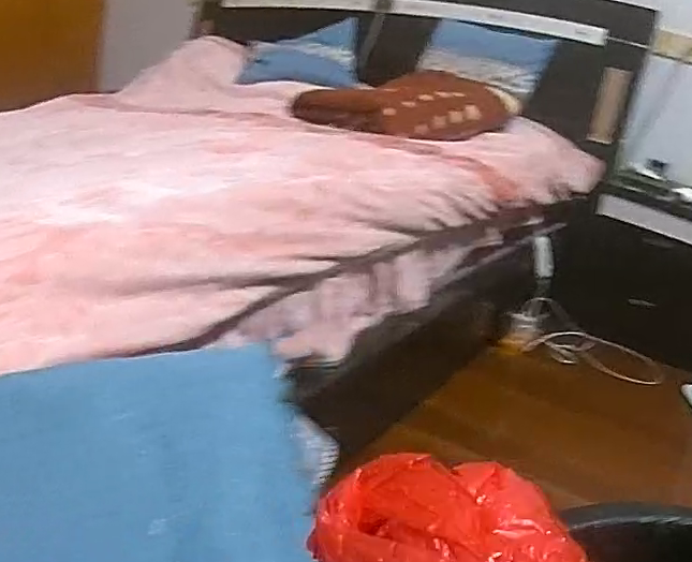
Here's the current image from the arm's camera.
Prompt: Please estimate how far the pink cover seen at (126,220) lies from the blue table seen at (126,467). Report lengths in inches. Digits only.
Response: 18.8

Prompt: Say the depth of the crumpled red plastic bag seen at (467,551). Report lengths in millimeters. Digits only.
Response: 108

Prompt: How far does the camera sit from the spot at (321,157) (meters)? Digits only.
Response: 1.198

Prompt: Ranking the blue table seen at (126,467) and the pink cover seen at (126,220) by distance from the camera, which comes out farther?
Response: pink cover

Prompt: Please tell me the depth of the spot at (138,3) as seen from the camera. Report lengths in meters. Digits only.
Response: 3.134

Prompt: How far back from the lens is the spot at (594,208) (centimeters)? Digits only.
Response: 174.0

